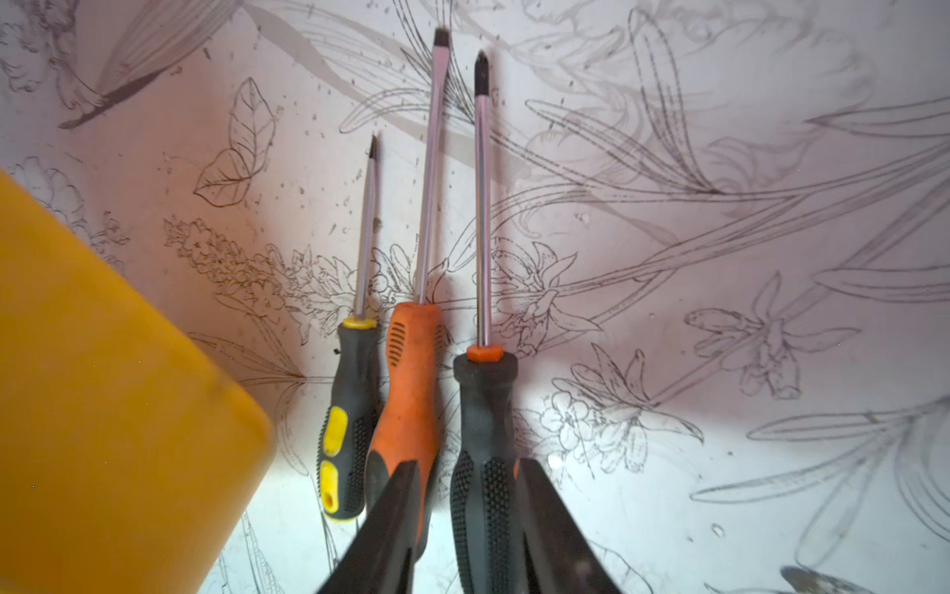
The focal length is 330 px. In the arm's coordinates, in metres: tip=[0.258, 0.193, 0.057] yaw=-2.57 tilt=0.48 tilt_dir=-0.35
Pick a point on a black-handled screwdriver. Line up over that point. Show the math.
Black-handled screwdriver: at (482, 391)
Spot straight below the gripper: (490, 436)
Offset right in the image ≈ -0.003 m
Offset up in the image ≈ 0.015 m
Image right, in the arm's axes = (cos(yaw), sin(yaw)) = (cos(-2.57), sin(-2.57)) = (-0.841, -0.541)
Image up, in the arm's axes = (-sin(yaw), cos(yaw)) = (0.541, -0.841)
Move = offset right × image right + offset up × image up = -0.003 × (-0.841, -0.541) + 0.015 × (0.541, -0.841) = (0.011, -0.011) m
Goal = tip + move = (0.258, 0.193) + (0.011, -0.011) = (0.269, 0.182) m
Length of the move = √(0.011² + (-0.011)²) = 0.016 m
Lined up before the move (within 0.02 m)? 0.016 < 0.02, so yes
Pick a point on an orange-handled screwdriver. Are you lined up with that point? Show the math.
Orange-handled screwdriver: at (410, 391)
Spot straight below the gripper: (490, 436)
Offset right in the image ≈ -0.032 m
Offset up in the image ≈ 0.011 m
Image right, in the arm's axes = (cos(yaw), sin(yaw)) = (cos(-2.57), sin(-2.57)) = (-0.841, -0.541)
Image up, in the arm's axes = (-sin(yaw), cos(yaw)) = (0.541, -0.841)
Move = offset right × image right + offset up × image up = -0.032 × (-0.841, -0.541) + 0.011 × (0.541, -0.841) = (0.033, 0.008) m
Goal = tip + move = (0.258, 0.193) + (0.033, 0.008) = (0.291, 0.201) m
Length of the move = √(0.033² + 0.008²) = 0.034 m
Lined up (within 0.02 m)? 0.034 ≥ 0.02, so no
